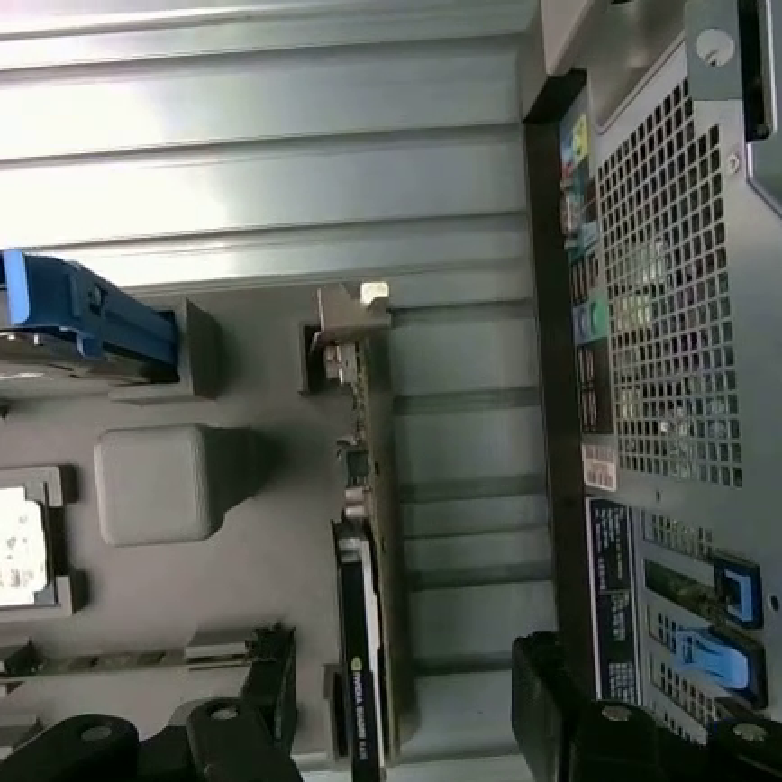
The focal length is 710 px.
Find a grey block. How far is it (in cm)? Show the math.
Location: (170, 481)
Opposite edges: (175, 426), (183, 541)
Apparent size = √((183 − 175)² + (541 − 426)²) = 115 px
True size ≈ 2.8 cm
Depth = focal length × true size / apparent size = 710 × 2.8 / 115 = 17.3 cm
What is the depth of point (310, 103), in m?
0.314
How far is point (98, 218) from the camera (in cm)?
31.7
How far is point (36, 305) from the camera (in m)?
0.156
